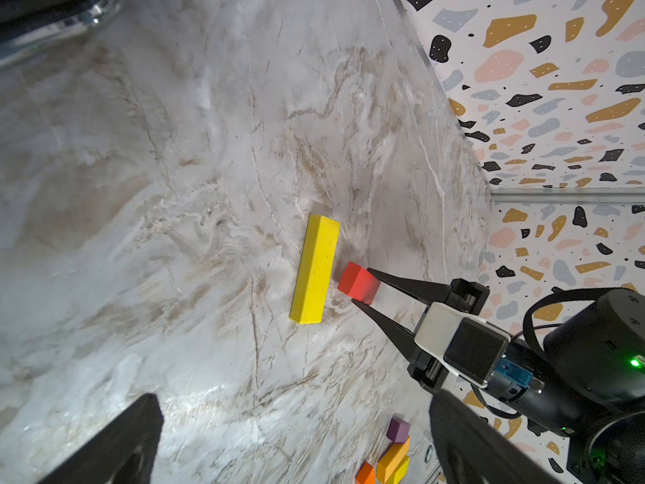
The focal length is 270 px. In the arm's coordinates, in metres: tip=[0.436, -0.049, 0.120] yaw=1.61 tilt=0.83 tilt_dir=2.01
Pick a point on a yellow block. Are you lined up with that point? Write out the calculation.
Yellow block: at (320, 243)
Spot straight below the gripper: (174, 315)
Error right in the image ≈ 0.119 m
Error up in the image ≈ 0.030 m
Image right, in the arm's axes = (cos(yaw), sin(yaw)) = (cos(1.61), sin(1.61)) = (-0.039, 0.999)
Image up, in the arm's axes = (-sin(yaw), cos(yaw)) = (-0.999, -0.039)
Move = error right × image right + error up × image up = 0.119 × (-0.039, 0.999) + 0.030 × (-0.999, -0.039) = (-0.035, 0.118) m
New position = tip + move = (0.436, -0.049) + (-0.035, 0.118) = (0.401, 0.069) m
Distance to move = √((-0.035)² + 0.118²) = 0.123 m
Lined up (within 0.02 m)? 0.123 ≥ 0.02, so no
